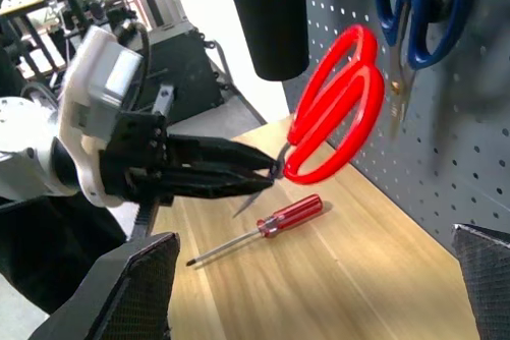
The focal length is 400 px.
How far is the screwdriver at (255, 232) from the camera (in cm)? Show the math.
True span ≈ 17.8 cm
Edge pixels: (186, 265), (321, 201)
Span in pixels = √((321 − 186)² + (265 − 201)²) = 149 px
Depth = focal length × true span ÷ span in pixels = 400 × 17.8 ÷ 149 = 47.8 cm
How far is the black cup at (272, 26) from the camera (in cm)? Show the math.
True span ≈ 6.2 cm
Edge pixels: (242, 28), (306, 24)
Span in pixels = √((306 − 242)² + (28 − 24)²) = 64 px
Depth = focal length × true span ÷ span in pixels = 400 × 6.2 ÷ 64 = 38.8 cm
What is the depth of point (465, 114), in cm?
28.9
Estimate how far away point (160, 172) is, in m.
0.270
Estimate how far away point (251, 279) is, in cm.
43.4
